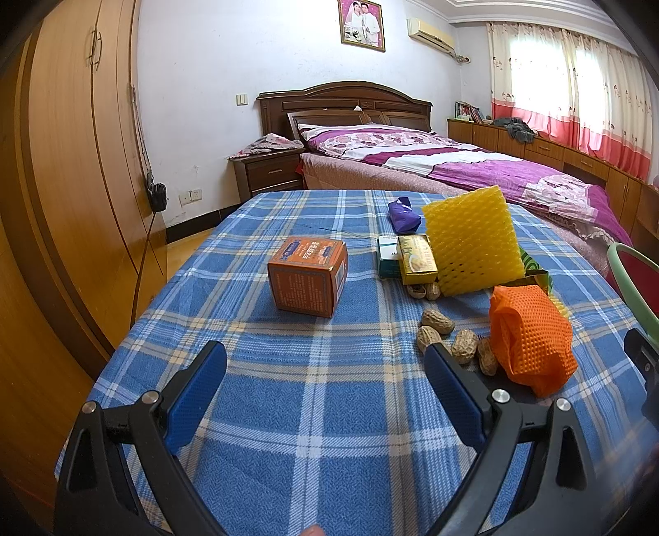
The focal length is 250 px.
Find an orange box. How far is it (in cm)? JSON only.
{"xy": [308, 276], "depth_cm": 17.3}
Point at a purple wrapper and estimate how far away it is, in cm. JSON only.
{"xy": [404, 216], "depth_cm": 30.4}
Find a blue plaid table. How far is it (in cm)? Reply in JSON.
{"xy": [330, 412], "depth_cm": 12.6}
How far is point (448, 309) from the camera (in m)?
0.187
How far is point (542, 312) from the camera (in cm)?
11.2
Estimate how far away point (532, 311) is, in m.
0.113
